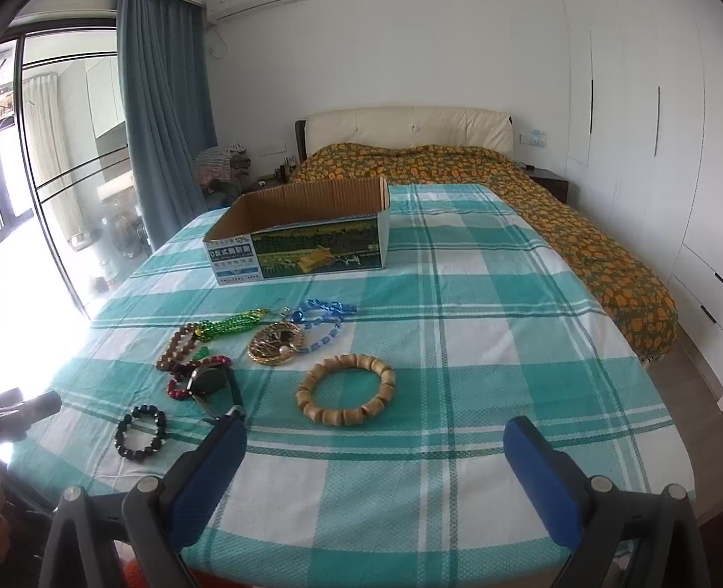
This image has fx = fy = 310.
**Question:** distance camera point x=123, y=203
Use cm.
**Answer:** Around 201.7 cm

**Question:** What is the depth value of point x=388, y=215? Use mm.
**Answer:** Around 444 mm

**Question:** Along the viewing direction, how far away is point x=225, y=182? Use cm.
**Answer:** Around 224.9 cm

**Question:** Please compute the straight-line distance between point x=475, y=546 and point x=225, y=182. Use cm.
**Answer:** Around 263.5 cm

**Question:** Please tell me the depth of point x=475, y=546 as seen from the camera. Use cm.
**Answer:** Around 14.7 cm

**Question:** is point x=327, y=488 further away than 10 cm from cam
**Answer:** Yes

